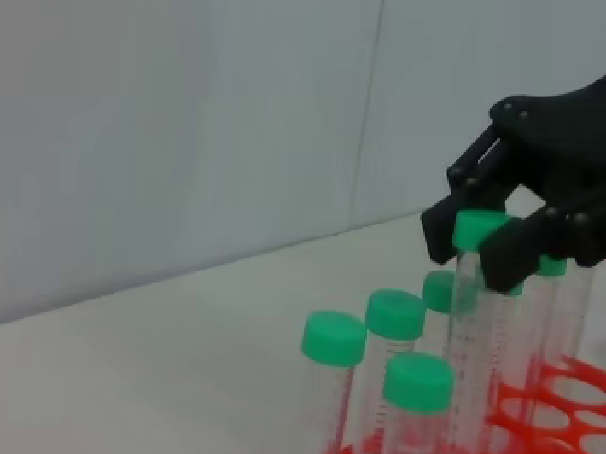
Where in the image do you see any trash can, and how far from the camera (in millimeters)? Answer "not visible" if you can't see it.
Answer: not visible
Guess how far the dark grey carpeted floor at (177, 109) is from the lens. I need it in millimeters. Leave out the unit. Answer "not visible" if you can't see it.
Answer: not visible
Let me check the distance from the spot at pixel (471, 434) to the spot at pixel (490, 43). I need it in millimeters. Leave out the unit.
Answer: 554
What's the camera's distance to the spot at pixel (26, 400) in millimeters? Leave out the unit.
Answer: 504
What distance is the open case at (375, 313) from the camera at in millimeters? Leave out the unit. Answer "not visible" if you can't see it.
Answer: not visible
